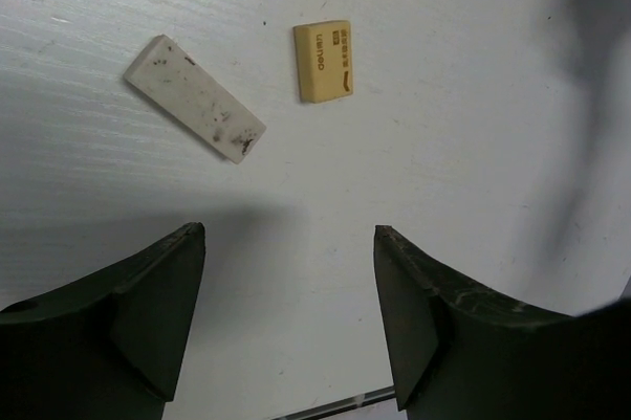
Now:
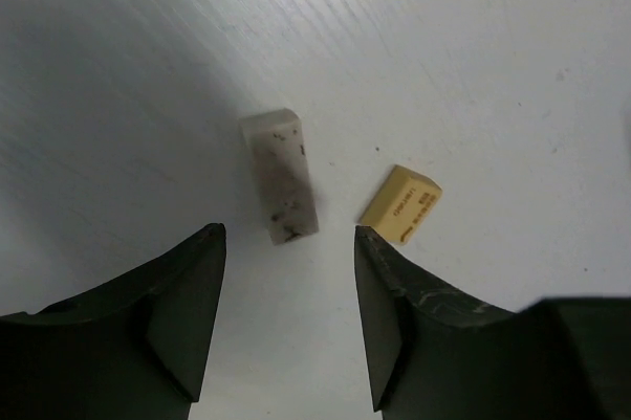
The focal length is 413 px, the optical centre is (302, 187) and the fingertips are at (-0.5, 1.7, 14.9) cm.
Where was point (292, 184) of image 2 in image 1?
[206, 97]
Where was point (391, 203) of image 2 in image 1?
[310, 61]
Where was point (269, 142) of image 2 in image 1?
[156, 73]
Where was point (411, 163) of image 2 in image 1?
[306, 18]
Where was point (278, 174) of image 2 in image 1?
[186, 96]
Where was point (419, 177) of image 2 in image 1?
[321, 24]
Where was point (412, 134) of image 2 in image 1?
out of view
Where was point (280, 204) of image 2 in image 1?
[211, 123]
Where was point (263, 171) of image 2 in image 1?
[170, 102]
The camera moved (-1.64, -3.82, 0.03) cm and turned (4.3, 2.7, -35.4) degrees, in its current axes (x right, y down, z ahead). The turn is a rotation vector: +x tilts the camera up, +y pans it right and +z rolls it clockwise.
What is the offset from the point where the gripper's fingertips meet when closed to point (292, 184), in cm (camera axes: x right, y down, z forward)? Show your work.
Same point in image 1: (206, 97)
Lens distortion: small
Corrected for the turn = (206, 97) rotated by (-4.3, -2.7, 35.4) degrees = (249, 82)
Parallax in y = 82 − 184 = -102 px
Pixels from centre = 82 − 187 = -105 px
Depth = (focal length × move down − pixels from centre × move ahead) / parallax = (413 × (-3.82) − (-105) × 0.03) / (-102) = (-1577.66 − (-3.15)) / (-102) = -1574.51 / (-102) = 15.4 cm
Right of the camera = (x − centre x) × depth / focal length = (292 − 302) × 15.4 / 413 = -0.4 cm
Down from the camera = (y − centre y) × depth / focal length = (184 − 187) × 15.4 / 413 = -0.1 cm
Offset = (right, down, depth) − fingertips = (-0.4, -0.1, 15.4) − (-0.5, 1.7, 14.9) = (0.1, -1.8, 0.5) cm
Between the fingers? no
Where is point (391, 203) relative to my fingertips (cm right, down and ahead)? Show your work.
Same point in image 1: (310, 61)
Lens distortion: small
Corrected for the turn = (310, 61) rotated by (-4.3, -2.7, 35.4) degrees = (353, 114)
Parallax in y = 114 − 203 = -89 px
Pixels from centre = 114 − 187 = -73 px
Depth = (focal length × move down − pixels from centre × move ahead) / parallax = (413 × (-3.82) − (-73) × 0.03) / (-89) = (-1577.66 − (-2.19)) / (-89) = -1575.47 / (-89) = 17.7 cm
Right of the camera = (x − centre x) × depth / focal length = (391 − 302) × 17.7 / 413 = 3.8 cm
Down from the camera = (y − centre y) × depth / focal length = (203 − 187) × 17.7 / 413 = 0.7 cm
Offset = (right, down, depth) − fingertips = (3.8, 0.7, 17.7) − (-0.5, 1.7, 14.9) = (4.3, -1.0, 2.8) cm
Between the fingers? no
